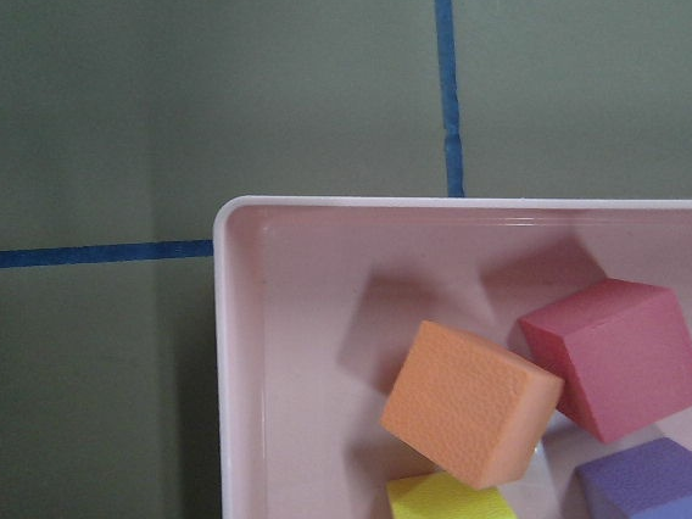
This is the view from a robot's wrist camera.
[request] What distance separates pixel 628,424 from pixel 447,408, in millimetres?
[reply] 96 millimetres
[request] depth from camera for pixel 143,514
Give it in millimetres.
[reply] 342 millimetres
[request] what is distance of pixel 89,66 to the camera
Give it in millimetres.
[reply] 326 millimetres
[request] Which has the larger distance to the camera, pixel 668,23 or pixel 250,509?
[reply] Pixel 668,23
[request] Along the viewing direction, how far away is pixel 628,424, in millimetres?
[reply] 294 millimetres
[request] Tell me the distance from the camera to pixel 447,408. Give it in millimetres.
[reply] 283 millimetres
